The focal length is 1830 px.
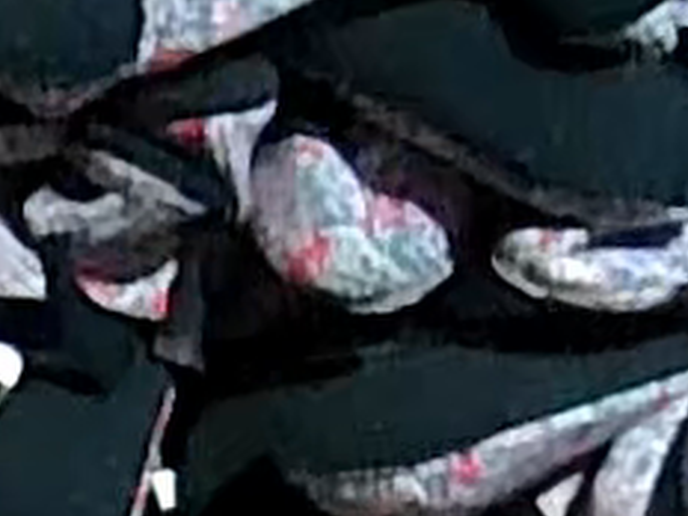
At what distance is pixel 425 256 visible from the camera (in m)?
0.792

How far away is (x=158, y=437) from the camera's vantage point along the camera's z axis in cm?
85.1

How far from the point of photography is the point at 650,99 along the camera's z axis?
800 mm

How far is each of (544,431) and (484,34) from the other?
0.665 feet

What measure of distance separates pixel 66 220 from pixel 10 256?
2.9 cm

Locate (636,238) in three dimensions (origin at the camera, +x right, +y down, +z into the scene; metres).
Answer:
(0.123, -0.008, 0.769)

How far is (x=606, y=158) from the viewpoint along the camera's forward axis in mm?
787

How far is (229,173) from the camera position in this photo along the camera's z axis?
0.820 meters

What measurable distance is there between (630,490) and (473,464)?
0.088m

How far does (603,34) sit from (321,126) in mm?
138

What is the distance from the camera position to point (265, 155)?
2.714 ft

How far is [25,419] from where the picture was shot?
0.784 meters

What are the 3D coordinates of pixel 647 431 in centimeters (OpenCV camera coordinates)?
(12.7, 7.2, 76.1)

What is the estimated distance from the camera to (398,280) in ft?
2.565

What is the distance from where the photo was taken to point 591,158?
31.07 inches

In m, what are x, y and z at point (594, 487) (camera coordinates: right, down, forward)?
(0.104, 0.095, 0.756)
